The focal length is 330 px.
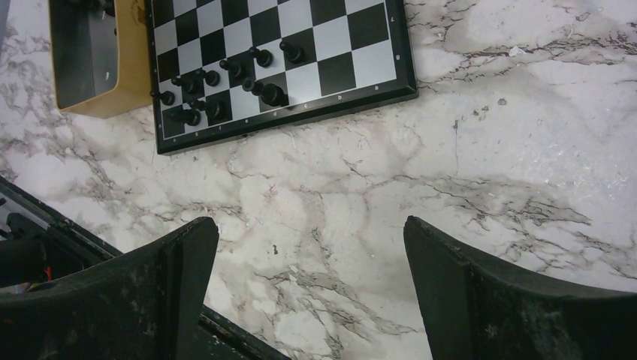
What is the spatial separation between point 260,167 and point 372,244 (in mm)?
132

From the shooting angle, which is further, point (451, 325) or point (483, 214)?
point (483, 214)

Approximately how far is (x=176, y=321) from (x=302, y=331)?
220 mm

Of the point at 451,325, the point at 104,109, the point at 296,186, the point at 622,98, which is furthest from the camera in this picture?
the point at 104,109

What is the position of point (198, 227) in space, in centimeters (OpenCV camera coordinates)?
(-4.8, 1.8, 12.8)

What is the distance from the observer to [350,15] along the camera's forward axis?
27.0 cm

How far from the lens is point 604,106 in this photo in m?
0.215

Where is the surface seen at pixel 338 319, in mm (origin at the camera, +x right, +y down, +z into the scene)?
(16, 123, 290)

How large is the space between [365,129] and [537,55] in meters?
0.135

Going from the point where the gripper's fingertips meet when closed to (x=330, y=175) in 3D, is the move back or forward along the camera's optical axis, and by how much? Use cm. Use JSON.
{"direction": "forward", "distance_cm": 14.5}

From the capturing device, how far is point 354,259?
0.285 meters

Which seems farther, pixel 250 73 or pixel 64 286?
pixel 250 73

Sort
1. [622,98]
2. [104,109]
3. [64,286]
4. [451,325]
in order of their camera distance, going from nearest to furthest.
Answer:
[64,286] → [451,325] → [622,98] → [104,109]

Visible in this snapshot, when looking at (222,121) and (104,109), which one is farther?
(104,109)

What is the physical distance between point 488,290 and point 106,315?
87mm

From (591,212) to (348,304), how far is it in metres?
0.193

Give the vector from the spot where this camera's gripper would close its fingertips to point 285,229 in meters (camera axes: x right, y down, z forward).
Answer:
(-0.028, 0.027, 0.164)

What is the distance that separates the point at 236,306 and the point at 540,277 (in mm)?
312

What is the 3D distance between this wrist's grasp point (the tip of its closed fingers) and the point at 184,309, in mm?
61

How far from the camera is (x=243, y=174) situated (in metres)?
0.332

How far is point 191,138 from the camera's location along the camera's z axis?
1.112ft

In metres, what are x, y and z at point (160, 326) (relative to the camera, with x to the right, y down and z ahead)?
(-0.048, 0.044, 0.097)

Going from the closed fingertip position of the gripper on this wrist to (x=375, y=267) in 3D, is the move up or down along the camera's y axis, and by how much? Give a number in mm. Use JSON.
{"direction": "down", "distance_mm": 54}

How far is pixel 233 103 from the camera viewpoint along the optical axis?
317 millimetres

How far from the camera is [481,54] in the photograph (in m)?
0.245

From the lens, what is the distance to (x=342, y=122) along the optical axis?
0.950ft

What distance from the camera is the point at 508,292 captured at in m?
0.066
